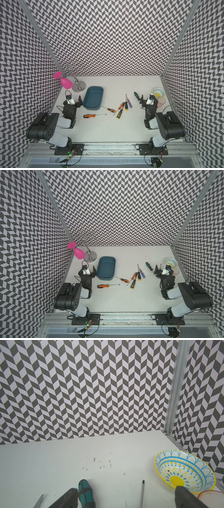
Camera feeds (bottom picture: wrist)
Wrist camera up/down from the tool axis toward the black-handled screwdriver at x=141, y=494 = down
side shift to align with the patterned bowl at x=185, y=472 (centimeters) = right: 16.5
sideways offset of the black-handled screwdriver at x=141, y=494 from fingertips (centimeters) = right: 4.6
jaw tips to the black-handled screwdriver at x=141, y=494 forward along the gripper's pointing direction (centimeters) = 8.5
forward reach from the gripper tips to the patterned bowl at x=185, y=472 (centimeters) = 13.0
